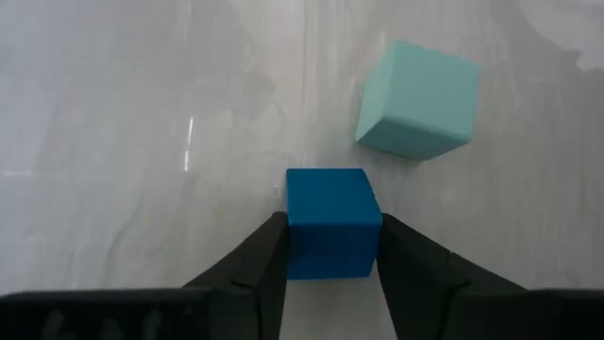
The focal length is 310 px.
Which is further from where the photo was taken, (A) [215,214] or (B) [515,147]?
(B) [515,147]

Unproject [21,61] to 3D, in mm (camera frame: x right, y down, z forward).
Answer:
(-96, -38, 103)

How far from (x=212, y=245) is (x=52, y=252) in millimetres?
49

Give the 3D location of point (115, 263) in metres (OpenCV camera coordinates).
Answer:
(-0.060, 0.029, 0.096)

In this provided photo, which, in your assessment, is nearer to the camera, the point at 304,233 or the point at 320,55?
the point at 304,233

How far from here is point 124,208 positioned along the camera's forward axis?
10.0 cm

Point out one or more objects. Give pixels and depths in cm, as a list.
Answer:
- small blue block [330, 199]: 9.7 cm
- mint-teal cube [415, 101]: 8.9 cm

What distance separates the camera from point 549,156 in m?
0.128

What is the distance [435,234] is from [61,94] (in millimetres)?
141

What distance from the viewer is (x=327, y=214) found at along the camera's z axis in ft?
0.304

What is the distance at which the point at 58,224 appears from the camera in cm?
9.6

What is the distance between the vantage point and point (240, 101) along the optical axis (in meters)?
0.112

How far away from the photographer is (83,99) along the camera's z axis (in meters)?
0.104

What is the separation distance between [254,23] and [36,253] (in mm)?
107

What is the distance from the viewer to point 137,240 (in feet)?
0.323

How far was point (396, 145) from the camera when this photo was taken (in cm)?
10.7

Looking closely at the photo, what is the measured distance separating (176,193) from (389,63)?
8.1cm
